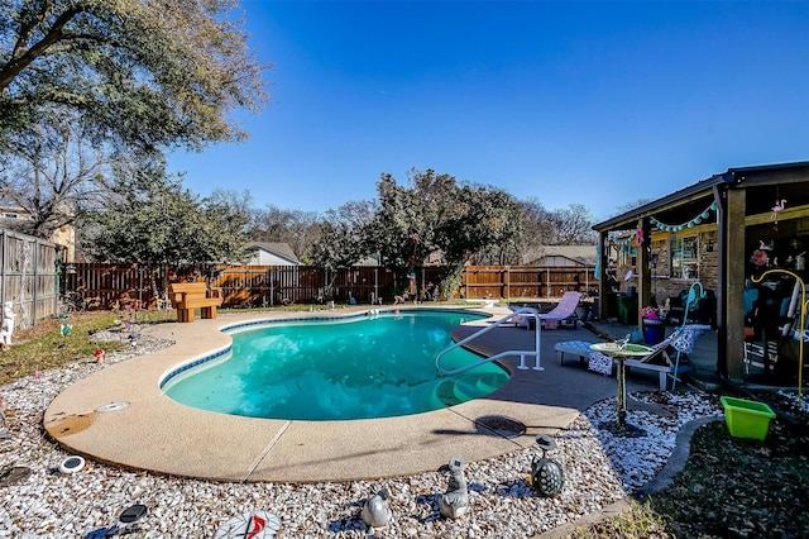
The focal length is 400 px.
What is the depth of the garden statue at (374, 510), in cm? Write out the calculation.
Edge pixels: (382, 489), (382, 527)
Actual size ~ 21.8 cm
Size in the image = 527 - 489 = 38 px
Depth = focal length * actual size / size in the image = 400 * 21.8 / 38 = 229.5 cm
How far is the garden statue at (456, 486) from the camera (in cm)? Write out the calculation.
Edge pixels: (460, 460), (446, 517)
Actual size ~ 35.2 cm
Size in the image = sqrt((460 - 446)**2 + (517 - 460)**2) = 59 px
Depth = focal length * actual size / size in the image = 400 * 35.2 / 59 = 238.6 cm
